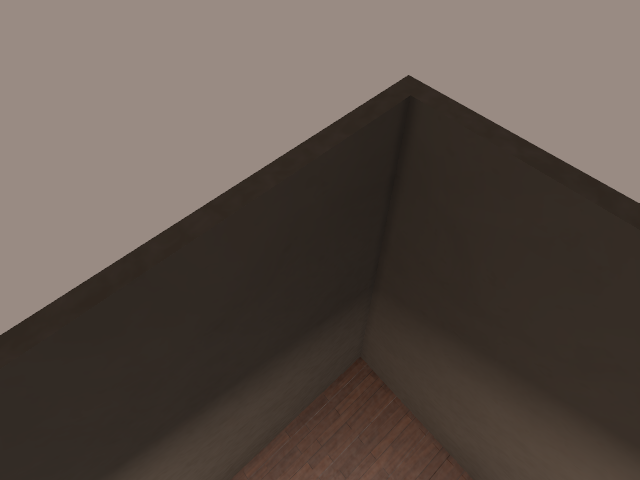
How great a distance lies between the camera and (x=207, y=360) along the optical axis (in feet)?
3.51

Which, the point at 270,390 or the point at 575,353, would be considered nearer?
the point at 575,353

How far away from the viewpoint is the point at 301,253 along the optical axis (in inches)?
40.64

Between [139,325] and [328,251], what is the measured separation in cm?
60.2

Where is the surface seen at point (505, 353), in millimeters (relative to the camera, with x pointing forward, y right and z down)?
(1246, 660, 404)

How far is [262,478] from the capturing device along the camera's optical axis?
2724 millimetres

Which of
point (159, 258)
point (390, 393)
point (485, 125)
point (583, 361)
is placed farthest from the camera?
point (390, 393)

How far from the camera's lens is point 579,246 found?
75.9 cm

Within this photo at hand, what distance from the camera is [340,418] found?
291.5 cm

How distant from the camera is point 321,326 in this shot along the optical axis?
1.68 m

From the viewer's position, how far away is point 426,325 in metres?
1.63

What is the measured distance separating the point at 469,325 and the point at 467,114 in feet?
2.70

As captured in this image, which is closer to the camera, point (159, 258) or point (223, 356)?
point (159, 258)

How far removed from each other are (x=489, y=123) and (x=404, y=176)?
31.8 centimetres

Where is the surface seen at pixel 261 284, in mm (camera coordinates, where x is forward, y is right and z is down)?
(988, -165, 126)

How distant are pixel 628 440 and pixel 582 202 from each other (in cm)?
81.5

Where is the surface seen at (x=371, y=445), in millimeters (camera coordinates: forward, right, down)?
(2802, 412, 1645)

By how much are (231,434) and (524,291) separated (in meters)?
1.61

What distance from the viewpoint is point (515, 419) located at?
1.50 metres

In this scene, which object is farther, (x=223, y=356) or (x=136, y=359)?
(x=223, y=356)

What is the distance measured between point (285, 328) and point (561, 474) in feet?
4.32

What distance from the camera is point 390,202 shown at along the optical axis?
4.076 ft

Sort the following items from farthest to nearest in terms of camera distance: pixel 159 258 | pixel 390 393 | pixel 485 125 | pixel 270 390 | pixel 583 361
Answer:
pixel 390 393, pixel 270 390, pixel 583 361, pixel 485 125, pixel 159 258
